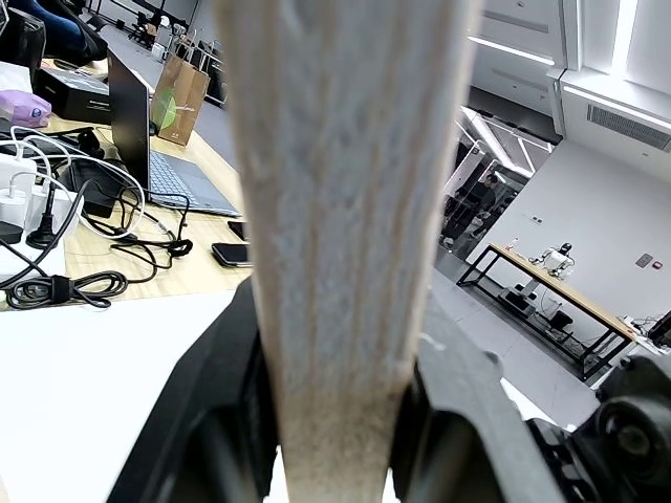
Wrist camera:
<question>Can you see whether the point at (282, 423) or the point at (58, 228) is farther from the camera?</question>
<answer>the point at (58, 228)</answer>
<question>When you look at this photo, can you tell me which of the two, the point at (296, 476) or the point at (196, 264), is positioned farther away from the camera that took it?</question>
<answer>the point at (196, 264)</answer>
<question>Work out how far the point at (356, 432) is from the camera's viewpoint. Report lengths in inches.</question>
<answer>around 2.6 in</answer>
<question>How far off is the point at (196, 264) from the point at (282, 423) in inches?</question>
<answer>around 24.0 in</answer>
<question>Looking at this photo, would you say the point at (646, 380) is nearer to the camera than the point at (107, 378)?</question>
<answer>yes</answer>
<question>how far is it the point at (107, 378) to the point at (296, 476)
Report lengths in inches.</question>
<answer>around 14.8 in</answer>
